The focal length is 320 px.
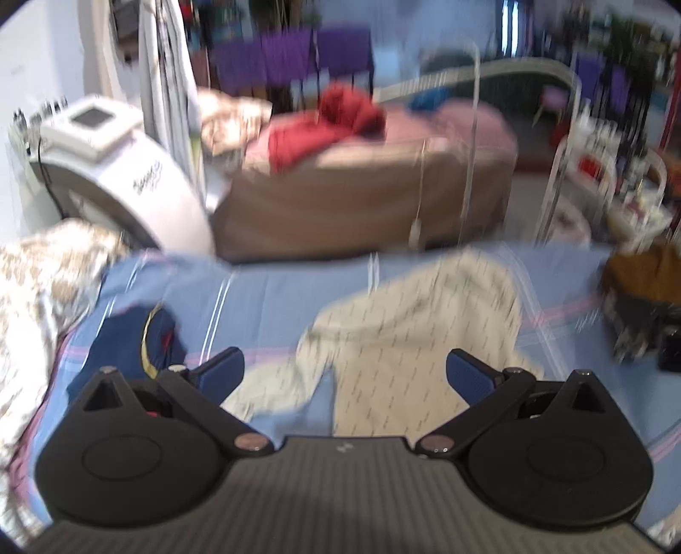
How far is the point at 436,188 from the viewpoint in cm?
122.1

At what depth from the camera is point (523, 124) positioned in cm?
265.4

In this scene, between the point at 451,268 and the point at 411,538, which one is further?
the point at 451,268

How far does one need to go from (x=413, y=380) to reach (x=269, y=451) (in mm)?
455

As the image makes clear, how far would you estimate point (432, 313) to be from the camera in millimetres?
556

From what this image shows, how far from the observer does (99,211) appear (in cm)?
65.5

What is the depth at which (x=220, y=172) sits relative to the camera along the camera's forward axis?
1.093 m

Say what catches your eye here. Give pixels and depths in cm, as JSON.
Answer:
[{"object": "white machine", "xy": [119, 179], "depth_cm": 67.1}, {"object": "folded navy garment", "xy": [128, 341], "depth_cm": 49.8}, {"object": "tan massage bed", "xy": [362, 205], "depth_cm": 124.3}, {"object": "blue striped bed sheet", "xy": [264, 298], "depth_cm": 61.1}]

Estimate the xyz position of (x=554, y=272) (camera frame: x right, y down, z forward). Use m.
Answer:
(0.458, -0.013, 0.583)

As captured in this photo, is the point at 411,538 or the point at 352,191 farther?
the point at 352,191

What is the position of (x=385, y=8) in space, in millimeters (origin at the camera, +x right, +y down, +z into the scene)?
(407, -2692, 2285)

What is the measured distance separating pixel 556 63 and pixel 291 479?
4079 mm

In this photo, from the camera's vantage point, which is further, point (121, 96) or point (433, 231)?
point (433, 231)

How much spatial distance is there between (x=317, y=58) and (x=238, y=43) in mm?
489

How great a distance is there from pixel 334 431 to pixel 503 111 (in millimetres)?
3529

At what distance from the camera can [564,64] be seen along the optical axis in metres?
2.275

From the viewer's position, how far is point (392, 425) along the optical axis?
0.432m

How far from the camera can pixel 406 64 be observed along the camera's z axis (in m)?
2.571
